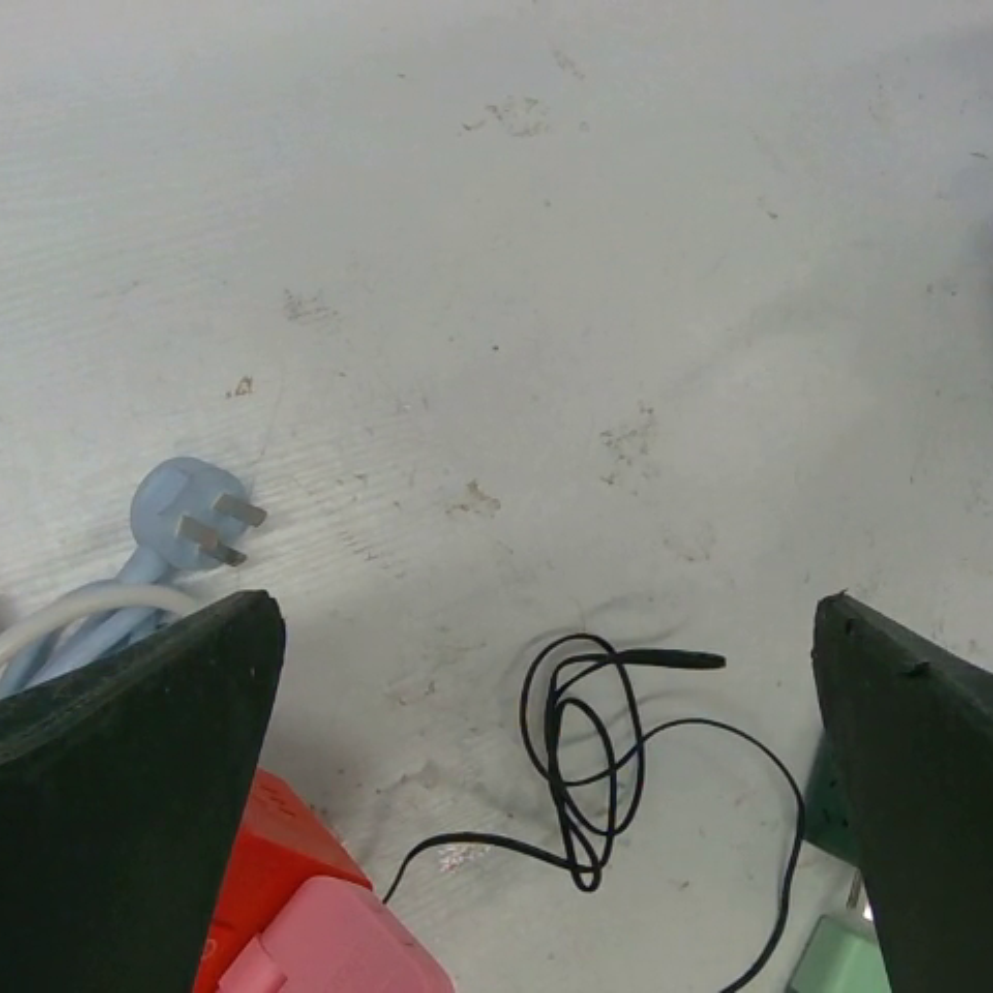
Prompt: Guess how far the plug located at [193, 512] is from the lens. Round it.
Response: 12 inches

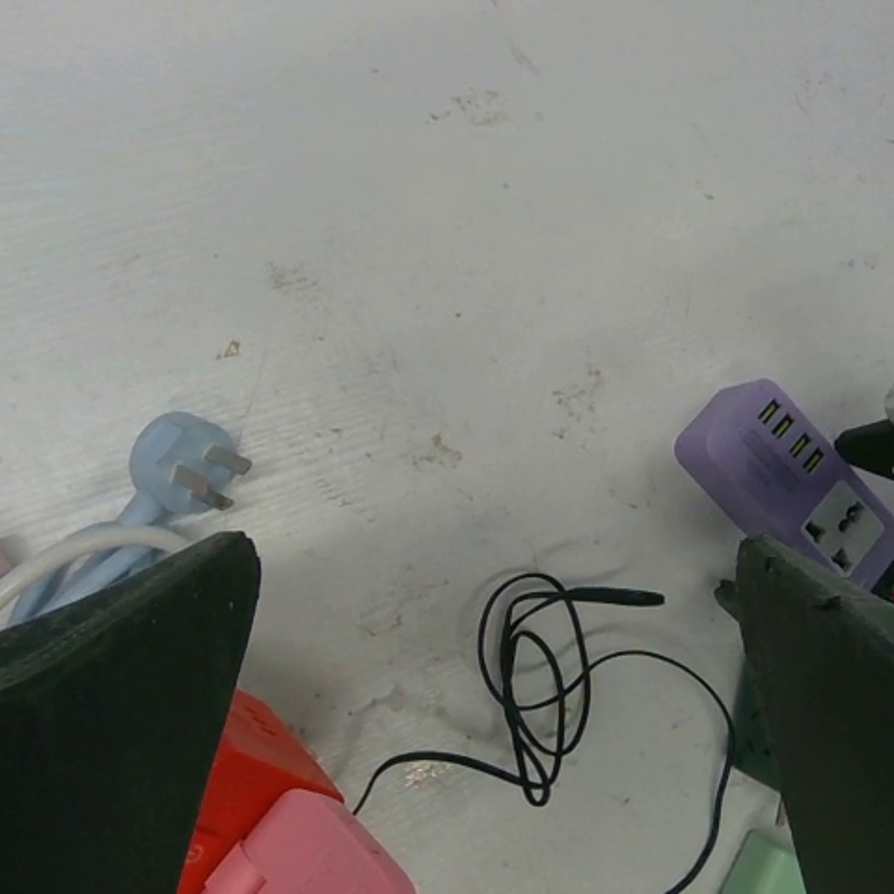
Prompt: Guess how far the purple power strip located at [758, 457] is from the lens. Round it.
Response: 14 inches

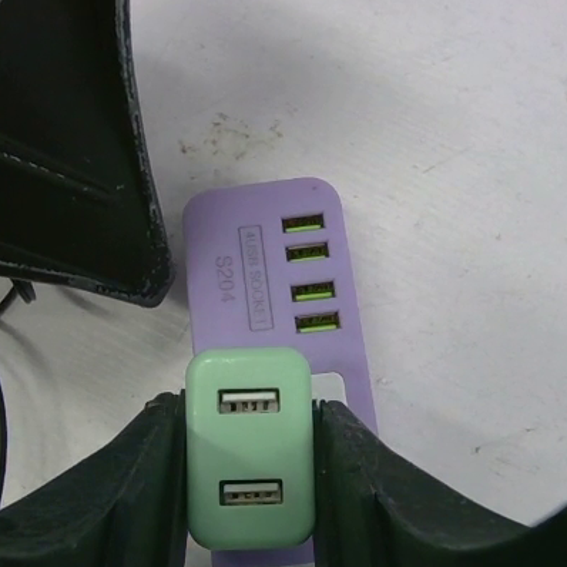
Prompt: Guess how far the purple power strip located at [242, 277] is from the lens. Round it.
Response: 7 inches

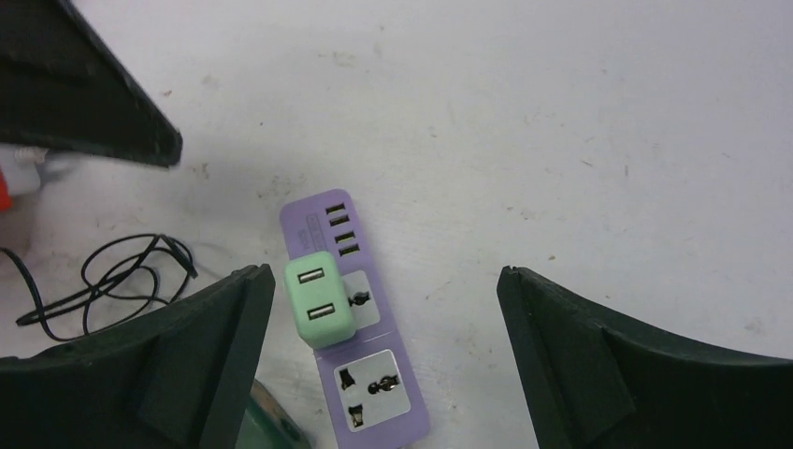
Prompt: Guess how far the green plug located at [325, 325] is from the lens. Round it.
Response: 7 inches

